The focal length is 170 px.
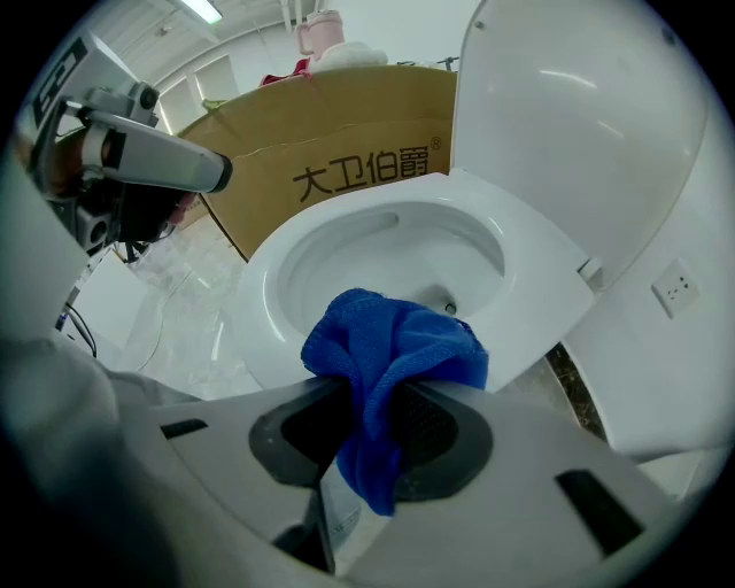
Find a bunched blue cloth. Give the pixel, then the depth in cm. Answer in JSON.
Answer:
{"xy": [392, 345], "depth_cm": 10.3}

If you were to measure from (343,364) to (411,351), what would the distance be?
0.041 metres

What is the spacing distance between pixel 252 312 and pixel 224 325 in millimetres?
760

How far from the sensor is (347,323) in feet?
0.350

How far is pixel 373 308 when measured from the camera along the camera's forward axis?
111 mm

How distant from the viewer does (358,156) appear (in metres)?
0.352

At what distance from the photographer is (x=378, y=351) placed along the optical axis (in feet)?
0.328

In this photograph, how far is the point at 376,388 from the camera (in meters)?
0.092

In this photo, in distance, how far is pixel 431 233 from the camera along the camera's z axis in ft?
1.211

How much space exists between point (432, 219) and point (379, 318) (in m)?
0.295

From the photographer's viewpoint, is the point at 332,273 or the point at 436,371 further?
the point at 332,273

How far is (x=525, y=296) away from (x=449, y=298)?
0.271 m

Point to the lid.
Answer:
[575,125]

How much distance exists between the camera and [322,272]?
33.5 centimetres

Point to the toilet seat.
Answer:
(541, 270)

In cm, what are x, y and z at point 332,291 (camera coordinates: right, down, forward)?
(-7.6, 0.5, 34.4)

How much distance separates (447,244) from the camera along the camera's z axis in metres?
0.360

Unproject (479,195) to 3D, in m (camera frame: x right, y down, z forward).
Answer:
(0.183, -0.155, 0.242)

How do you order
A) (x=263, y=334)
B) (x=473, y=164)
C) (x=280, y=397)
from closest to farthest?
(x=280, y=397)
(x=263, y=334)
(x=473, y=164)

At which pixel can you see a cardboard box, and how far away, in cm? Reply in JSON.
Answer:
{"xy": [345, 149], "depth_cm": 33.3}
